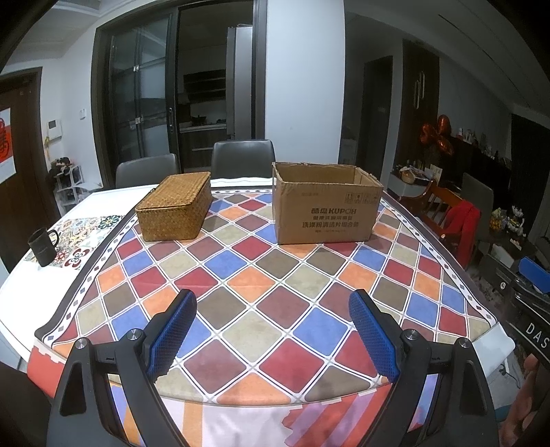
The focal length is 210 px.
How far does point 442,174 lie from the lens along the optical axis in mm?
2189

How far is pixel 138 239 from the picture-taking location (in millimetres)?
484

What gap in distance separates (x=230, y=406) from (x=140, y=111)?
2006 mm

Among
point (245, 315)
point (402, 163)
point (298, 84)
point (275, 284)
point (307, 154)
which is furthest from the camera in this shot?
point (402, 163)

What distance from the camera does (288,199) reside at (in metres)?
0.41

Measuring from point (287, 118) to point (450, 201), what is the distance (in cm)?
121.1

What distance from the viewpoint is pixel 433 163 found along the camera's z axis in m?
2.17

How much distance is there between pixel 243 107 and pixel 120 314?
1655mm

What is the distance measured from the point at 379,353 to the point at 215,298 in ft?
1.04

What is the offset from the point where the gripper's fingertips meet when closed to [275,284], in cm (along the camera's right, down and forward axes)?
(0.7, 5.7, 24.9)

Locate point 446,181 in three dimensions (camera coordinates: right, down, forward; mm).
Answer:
(2513, -760, 2223)

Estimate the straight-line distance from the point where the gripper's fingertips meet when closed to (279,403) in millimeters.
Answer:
186

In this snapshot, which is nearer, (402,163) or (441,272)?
(441,272)

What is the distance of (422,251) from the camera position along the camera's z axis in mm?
457

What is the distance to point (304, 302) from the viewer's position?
0.34 m

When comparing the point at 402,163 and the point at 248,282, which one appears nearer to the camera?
the point at 248,282

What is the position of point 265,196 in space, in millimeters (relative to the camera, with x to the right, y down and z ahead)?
(-23, -129, 719)

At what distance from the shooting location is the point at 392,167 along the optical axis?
2399 mm

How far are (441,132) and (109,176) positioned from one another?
395.3 centimetres

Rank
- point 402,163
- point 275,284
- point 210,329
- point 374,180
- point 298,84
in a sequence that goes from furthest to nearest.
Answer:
1. point 402,163
2. point 298,84
3. point 374,180
4. point 275,284
5. point 210,329

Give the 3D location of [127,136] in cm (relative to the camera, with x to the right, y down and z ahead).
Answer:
(-129.6, -87.1, 142.1)

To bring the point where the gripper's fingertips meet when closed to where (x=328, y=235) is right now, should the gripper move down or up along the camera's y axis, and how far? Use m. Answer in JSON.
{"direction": "up", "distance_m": 0.031}

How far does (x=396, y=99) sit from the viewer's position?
198.3 cm

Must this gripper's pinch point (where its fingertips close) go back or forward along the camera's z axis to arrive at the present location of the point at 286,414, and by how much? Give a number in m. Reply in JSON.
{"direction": "forward", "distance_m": 0.055}

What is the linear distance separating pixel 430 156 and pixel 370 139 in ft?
3.70

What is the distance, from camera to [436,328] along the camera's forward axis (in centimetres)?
26.6

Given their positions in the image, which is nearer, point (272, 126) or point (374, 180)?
point (374, 180)
